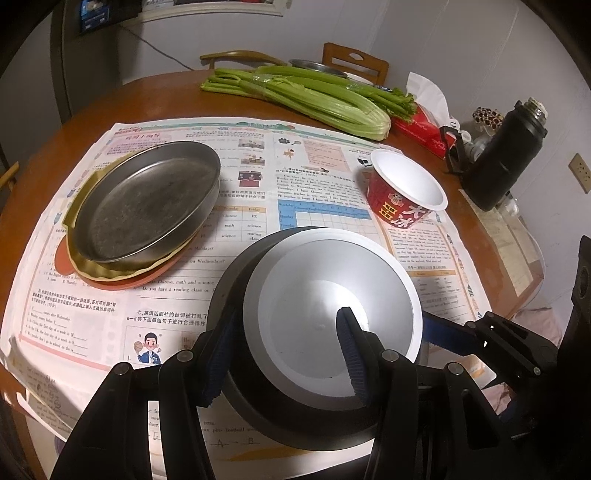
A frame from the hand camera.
Does the gap between the lens and the metal pan at 148,203 exceed 35 cm?
no
Let me check the distance from the metal pan at 148,203 to the white bowl at 332,295. [cm] Reply in plain English.
The Euclidean distance from the metal pan at 148,203 to the white bowl at 332,295 measures 16.8 cm.
Which of the black bowl at 259,406 and the metal basin at 318,67 is at the greater distance from the camera? Reply in plain English.
From the camera's viewpoint, the farther of the black bowl at 259,406 and the metal basin at 318,67 is the metal basin.
I need to know which is nearer the camera, the white bowl at 332,295 or the red tissue pack at 425,129. Reply in plain English.
Comparing the white bowl at 332,295 with the red tissue pack at 425,129, the nearer to the camera is the white bowl.
Now find how far the black bowl at 259,406 is from the orange plate at 122,284. [cm] Reply in plain English.
Going straight from the orange plate at 122,284 to the black bowl at 259,406 covers 11.4 cm.
Camera distance of the orange plate at 122,284, in cm? Reply in plain English.
The z-distance from the camera to the orange plate at 122,284 is 11.9 cm.
Tell me the distance between the camera and the point at 259,368. [cm] Reply in plain English.
Seen from the camera, the point at 259,368 lies at a depth of 10.0 cm.
